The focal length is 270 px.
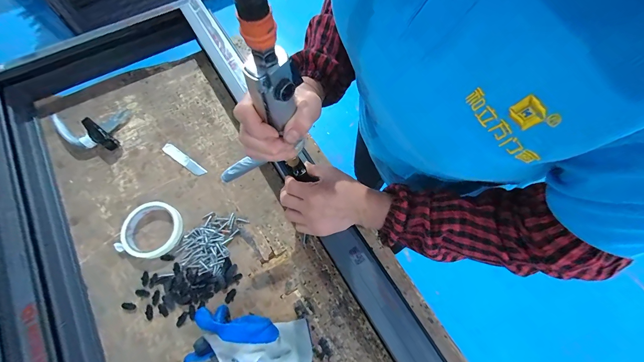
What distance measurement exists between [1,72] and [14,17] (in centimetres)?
204.0

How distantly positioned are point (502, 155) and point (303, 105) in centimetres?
18.3

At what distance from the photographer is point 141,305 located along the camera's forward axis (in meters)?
0.427

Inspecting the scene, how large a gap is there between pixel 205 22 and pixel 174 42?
0.118 metres

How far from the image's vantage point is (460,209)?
320 mm

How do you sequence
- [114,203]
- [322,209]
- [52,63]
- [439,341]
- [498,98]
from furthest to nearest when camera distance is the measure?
[52,63] > [114,203] > [439,341] > [322,209] > [498,98]

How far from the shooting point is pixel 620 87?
13.8 cm

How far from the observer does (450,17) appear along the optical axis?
0.646ft

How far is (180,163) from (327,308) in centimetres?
38.1

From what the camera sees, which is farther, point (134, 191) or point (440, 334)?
point (134, 191)

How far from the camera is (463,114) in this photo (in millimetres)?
223

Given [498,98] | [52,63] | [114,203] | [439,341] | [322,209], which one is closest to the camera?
[498,98]

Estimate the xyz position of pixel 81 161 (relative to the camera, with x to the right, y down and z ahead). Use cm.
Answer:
(-46.5, -3.8, 52.4)

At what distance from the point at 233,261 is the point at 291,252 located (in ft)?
0.322

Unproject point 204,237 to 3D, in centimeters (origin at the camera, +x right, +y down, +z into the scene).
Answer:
(-20.3, 9.8, 46.5)

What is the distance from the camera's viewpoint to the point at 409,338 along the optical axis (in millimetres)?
365

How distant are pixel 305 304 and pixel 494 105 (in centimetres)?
38.1

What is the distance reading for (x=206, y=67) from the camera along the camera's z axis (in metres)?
0.620

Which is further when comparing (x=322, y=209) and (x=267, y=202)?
(x=267, y=202)

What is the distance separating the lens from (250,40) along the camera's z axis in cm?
19.7

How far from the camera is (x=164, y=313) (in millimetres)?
425

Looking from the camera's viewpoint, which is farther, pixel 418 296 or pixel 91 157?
pixel 91 157

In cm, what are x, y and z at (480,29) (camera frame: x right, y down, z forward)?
(10.9, -10.5, 18.6)
